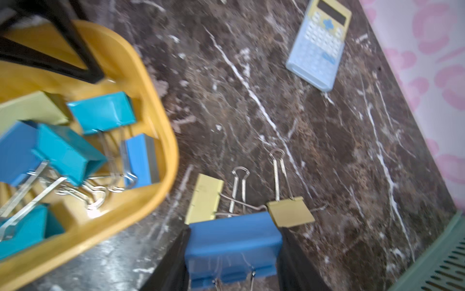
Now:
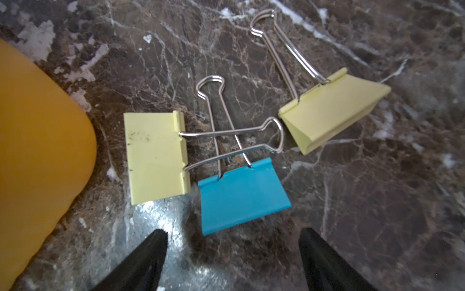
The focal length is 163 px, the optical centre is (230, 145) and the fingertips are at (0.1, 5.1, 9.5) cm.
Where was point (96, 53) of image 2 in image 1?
[186, 118]
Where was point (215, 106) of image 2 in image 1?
[239, 183]
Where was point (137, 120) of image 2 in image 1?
[204, 179]
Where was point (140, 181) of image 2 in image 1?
[194, 212]
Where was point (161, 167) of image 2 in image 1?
[205, 208]
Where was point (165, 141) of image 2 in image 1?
[212, 194]
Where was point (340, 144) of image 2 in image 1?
[289, 231]
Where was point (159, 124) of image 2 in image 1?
[212, 184]
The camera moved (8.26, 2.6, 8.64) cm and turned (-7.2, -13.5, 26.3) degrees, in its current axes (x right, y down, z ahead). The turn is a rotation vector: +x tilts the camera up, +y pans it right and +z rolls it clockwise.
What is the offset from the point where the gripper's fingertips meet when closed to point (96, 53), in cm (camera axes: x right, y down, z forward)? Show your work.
Same point in image 1: (186, 118)
Lens distortion: small
Without the rotation = (186, 118) rotated by (7.2, 13.5, -26.3) degrees = (212, 112)
Parallax in x = 212 - 96 = 116 px
Pixels from centre = 212 - 230 = -18 px
Depth = (focal length × move right - pixels from centre × move ahead) / parallax = (163 × 8.26 - (-18) × 8.64) / 116 = (1346.38 - (-155.52)) / 116 = 1501.9 / 116 = 12.9 cm
Right of the camera ≈ -10.6 cm
Down from the camera ≈ -6.8 cm
Offset = (right, down, depth) - fingertips = (-10.6, -6.8, 12.9) - (0.1, 5.1, 9.5) = (-10.7, -11.9, 3.4) cm
Between the fingers? no
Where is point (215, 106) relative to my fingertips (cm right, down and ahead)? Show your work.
Same point in image 1: (239, 183)
Lens distortion: small
Without the rotation = (239, 183) rotated by (7.2, 13.5, -26.3) degrees = (289, 147)
Parallax in x = 289 - 215 = 74 px
Pixels from centre = 289 - 230 = 59 px
Depth = (focal length × move right - pixels from centre × move ahead) / parallax = (163 × 8.26 - 59 × 8.64) / 74 = (1346.38 - 509.76) / 74 = 836.62 / 74 = 11.3 cm
Right of the camera = (x - centre x) × depth / focal length = (215 - 230) × 11.3 / 163 = -1.0 cm
Down from the camera = (y - centre y) × depth / focal length = (106 - 145) × 11.3 / 163 = -2.7 cm
Offset = (right, down, depth) - fingertips = (-1.0, -2.7, 11.3) - (0.1, 5.1, 9.5) = (-1.1, -7.8, 1.8) cm
Between the fingers? no
